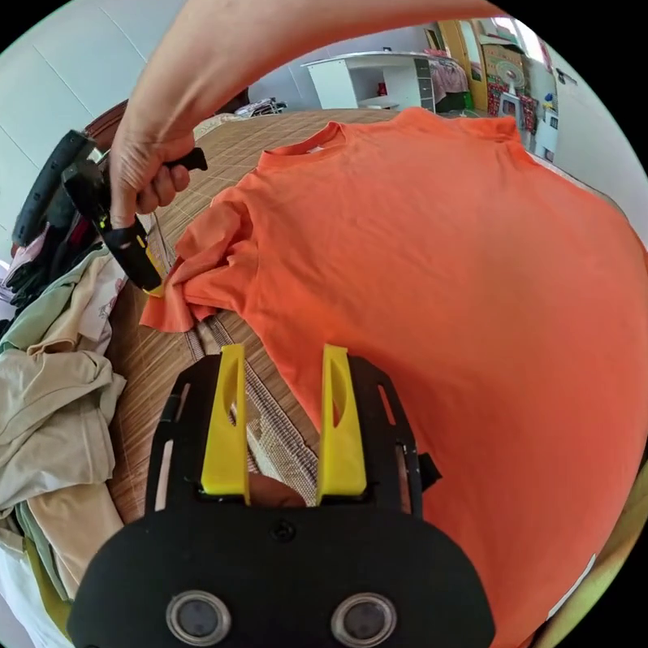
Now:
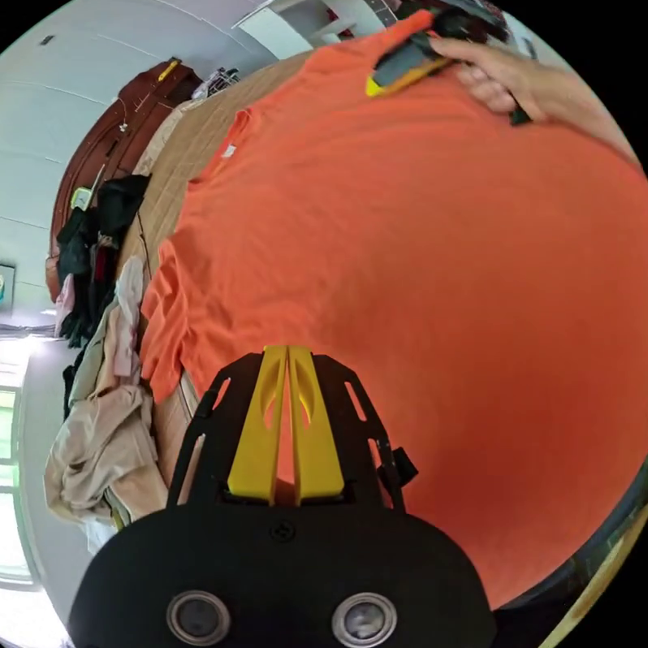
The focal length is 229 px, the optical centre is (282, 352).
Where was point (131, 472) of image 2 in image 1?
[67, 488]
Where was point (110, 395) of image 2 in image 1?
[63, 355]
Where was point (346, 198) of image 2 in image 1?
[465, 220]
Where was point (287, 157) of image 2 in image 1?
[394, 174]
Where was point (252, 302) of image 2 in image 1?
[379, 269]
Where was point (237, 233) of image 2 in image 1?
[342, 209]
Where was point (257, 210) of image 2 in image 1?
[368, 199]
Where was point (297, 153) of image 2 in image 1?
[405, 176]
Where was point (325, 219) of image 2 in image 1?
[451, 227]
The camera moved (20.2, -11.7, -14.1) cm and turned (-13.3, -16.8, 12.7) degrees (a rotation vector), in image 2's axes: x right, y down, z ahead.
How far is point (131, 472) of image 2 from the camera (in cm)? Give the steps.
Match in image 1: (67, 488)
Lens distortion: too large to triangulate
Depth by eye ~ 48.4 cm
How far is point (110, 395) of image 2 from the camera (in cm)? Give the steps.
Match in image 1: (63, 355)
Lens distortion: too large to triangulate
Depth by eye ~ 51.6 cm
